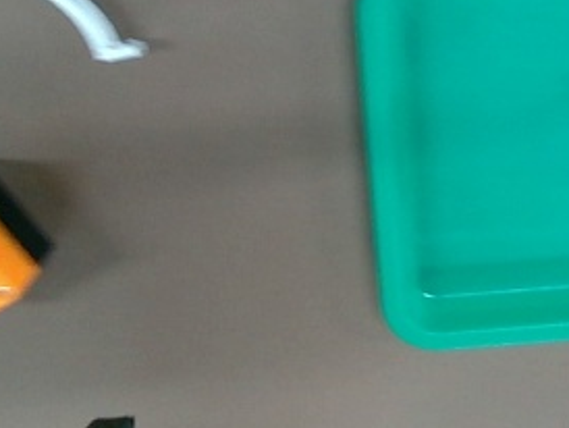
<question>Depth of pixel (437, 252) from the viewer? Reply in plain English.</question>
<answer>In camera coordinates, pixel (437, 252) has a depth of 0.548 m.</answer>
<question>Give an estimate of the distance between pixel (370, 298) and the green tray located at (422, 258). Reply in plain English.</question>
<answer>The real-world distance between pixel (370, 298) and the green tray located at (422, 258) is approximately 0.047 m.</answer>
